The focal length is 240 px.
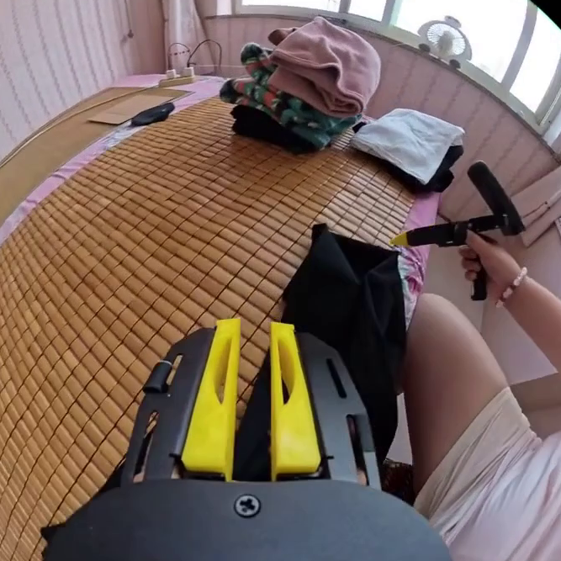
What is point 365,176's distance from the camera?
613mm

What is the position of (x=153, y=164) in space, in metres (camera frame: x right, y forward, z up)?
(-0.337, 0.560, 0.334)

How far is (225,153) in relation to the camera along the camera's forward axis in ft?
1.97

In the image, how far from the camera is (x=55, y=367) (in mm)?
270

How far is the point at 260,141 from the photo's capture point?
64.8 centimetres

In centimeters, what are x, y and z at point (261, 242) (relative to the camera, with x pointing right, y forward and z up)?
(-3.5, 44.6, 7.2)

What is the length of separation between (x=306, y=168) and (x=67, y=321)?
0.64m

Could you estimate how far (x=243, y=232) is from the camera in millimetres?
454

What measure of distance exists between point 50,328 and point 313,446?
1.654 ft

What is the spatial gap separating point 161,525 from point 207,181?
0.60m

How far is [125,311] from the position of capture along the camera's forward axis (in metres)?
0.34

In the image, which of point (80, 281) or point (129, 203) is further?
point (129, 203)

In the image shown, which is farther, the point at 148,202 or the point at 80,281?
the point at 148,202

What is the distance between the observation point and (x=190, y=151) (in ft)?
1.96

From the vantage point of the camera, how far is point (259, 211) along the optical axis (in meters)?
0.49

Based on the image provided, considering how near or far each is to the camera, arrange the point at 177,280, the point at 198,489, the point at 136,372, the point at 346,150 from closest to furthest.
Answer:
1. the point at 198,489
2. the point at 136,372
3. the point at 177,280
4. the point at 346,150

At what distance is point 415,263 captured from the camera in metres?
0.48

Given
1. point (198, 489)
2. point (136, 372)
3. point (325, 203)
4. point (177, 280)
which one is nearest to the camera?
point (198, 489)

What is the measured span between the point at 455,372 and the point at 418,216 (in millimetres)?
410

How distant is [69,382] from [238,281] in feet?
1.13

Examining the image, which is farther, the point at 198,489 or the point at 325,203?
the point at 325,203

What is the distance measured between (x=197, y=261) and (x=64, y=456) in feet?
1.36

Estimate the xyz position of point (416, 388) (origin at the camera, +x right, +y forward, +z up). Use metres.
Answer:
(0.257, 0.367, -0.186)
